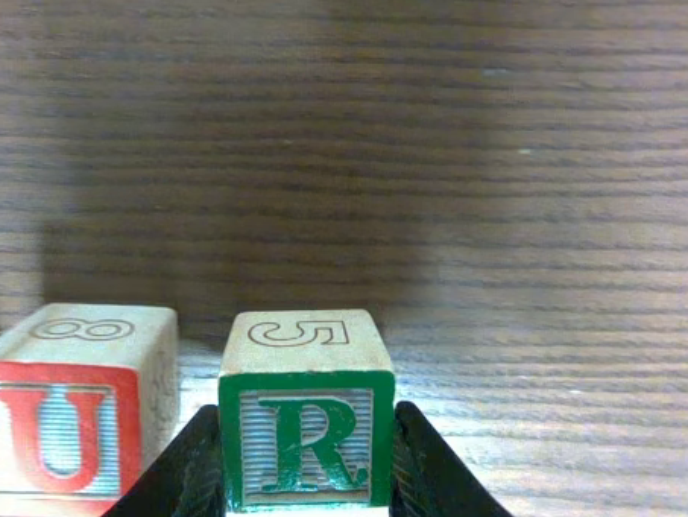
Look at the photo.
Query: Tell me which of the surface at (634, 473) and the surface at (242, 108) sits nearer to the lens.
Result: The surface at (242, 108).
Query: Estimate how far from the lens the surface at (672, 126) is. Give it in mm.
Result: 110 millimetres.
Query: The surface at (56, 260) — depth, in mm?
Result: 102 millimetres.
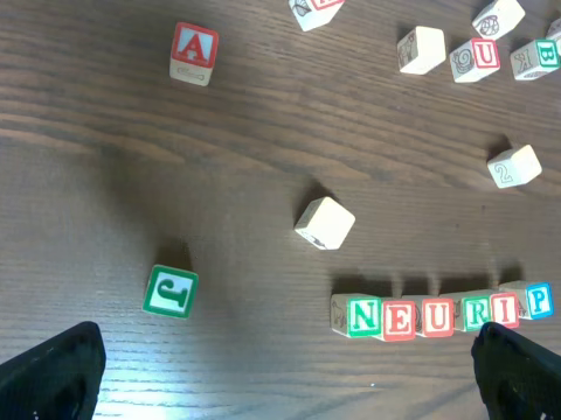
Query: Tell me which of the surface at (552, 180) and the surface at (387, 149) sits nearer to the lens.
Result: The surface at (387, 149).
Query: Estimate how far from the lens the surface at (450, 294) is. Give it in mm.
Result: 340 millimetres.
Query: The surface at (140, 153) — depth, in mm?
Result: 282 millimetres.
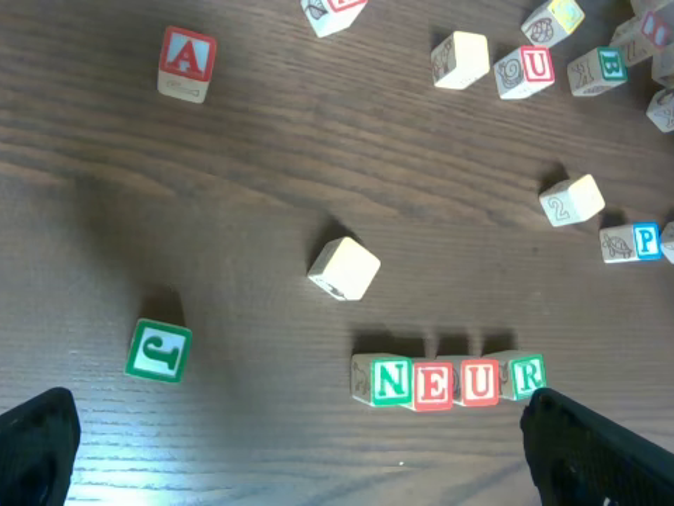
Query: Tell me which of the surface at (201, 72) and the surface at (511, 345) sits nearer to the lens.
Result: The surface at (201, 72).
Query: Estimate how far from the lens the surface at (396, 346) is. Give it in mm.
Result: 332 millimetres.
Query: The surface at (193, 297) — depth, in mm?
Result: 279 millimetres.
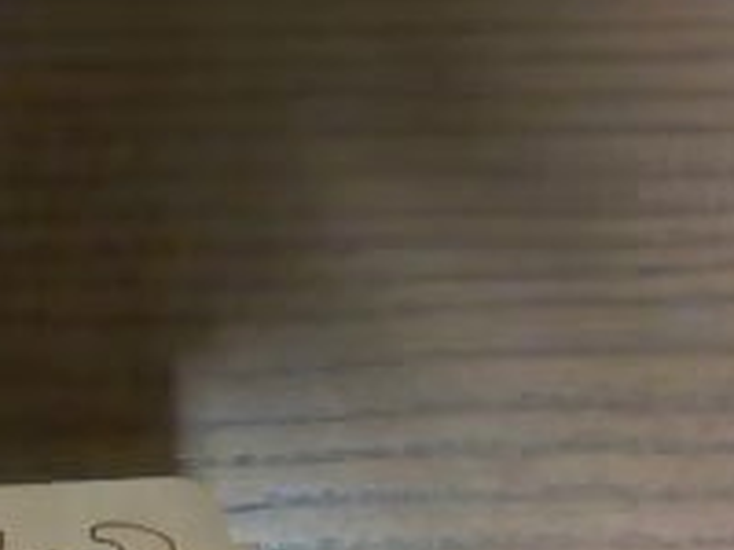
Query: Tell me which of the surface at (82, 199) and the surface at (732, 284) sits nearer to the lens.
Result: The surface at (82, 199).
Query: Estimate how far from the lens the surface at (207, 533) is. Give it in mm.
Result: 104 millimetres.
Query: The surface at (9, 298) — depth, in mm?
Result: 120 millimetres.
